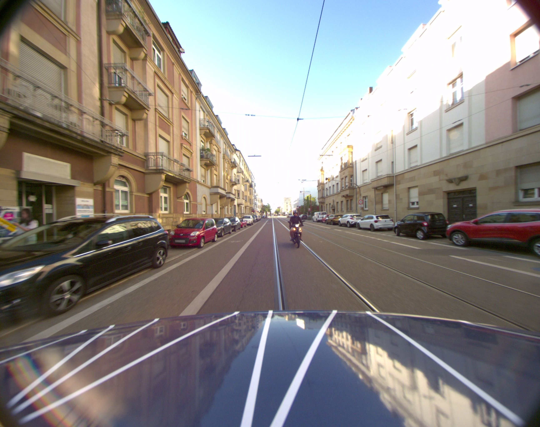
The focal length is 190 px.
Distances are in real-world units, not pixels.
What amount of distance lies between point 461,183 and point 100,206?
66.9 feet

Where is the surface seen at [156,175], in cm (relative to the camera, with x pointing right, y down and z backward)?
(-682, -237, -1128)

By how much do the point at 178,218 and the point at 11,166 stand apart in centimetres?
991

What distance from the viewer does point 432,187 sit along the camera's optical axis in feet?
47.9

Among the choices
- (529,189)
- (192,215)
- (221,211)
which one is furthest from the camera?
(221,211)

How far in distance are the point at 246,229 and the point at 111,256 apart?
18108 millimetres

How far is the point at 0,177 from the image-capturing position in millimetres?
5184

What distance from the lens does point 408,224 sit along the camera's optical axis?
1176 cm

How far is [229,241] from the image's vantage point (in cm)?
1251

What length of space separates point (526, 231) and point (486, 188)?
6.34m

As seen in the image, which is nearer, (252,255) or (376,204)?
(252,255)

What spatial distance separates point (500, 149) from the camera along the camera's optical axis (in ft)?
33.5

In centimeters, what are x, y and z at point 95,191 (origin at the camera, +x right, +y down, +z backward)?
(-757, -105, -816)

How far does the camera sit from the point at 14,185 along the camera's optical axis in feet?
18.5

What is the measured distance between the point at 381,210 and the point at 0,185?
2588 cm

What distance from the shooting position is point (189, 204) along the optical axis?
1781cm

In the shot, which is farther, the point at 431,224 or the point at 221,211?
the point at 221,211

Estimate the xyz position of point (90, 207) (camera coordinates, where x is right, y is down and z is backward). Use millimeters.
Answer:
(-7355, -332, -7706)

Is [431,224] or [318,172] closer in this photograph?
[431,224]

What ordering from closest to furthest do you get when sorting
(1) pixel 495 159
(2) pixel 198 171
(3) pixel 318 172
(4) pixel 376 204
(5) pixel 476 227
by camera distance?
(5) pixel 476 227
(1) pixel 495 159
(2) pixel 198 171
(4) pixel 376 204
(3) pixel 318 172

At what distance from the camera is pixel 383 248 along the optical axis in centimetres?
909

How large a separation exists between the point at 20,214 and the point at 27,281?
4198 mm

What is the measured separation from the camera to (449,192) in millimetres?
13180
